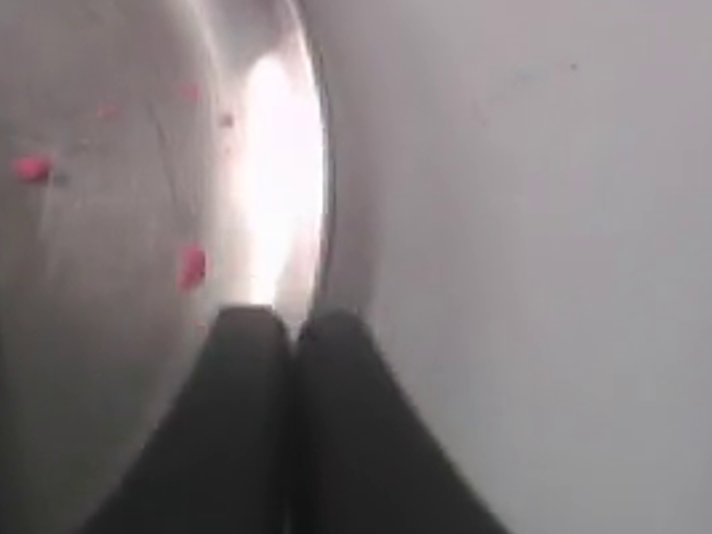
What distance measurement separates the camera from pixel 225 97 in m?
0.30

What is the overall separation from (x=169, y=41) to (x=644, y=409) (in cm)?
13.5

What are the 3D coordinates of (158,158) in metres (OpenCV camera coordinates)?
(-0.044, -0.024, 0.294)

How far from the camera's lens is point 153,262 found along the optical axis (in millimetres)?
287

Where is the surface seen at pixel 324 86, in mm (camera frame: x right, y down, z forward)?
(-7, -40, 294)

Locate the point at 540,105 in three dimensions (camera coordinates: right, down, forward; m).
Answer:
(0.045, -0.039, 0.319)

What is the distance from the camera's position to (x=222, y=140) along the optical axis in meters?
0.29

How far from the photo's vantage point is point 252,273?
0.939ft

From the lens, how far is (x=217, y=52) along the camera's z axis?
0.986 feet

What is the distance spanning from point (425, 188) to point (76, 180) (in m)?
0.08

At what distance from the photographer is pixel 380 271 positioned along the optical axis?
301 mm

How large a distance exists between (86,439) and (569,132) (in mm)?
133

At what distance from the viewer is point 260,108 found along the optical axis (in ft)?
0.97

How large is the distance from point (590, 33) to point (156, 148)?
113mm

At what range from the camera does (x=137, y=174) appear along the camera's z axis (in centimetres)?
29.2

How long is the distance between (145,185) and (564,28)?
0.11 metres

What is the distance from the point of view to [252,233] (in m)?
0.29
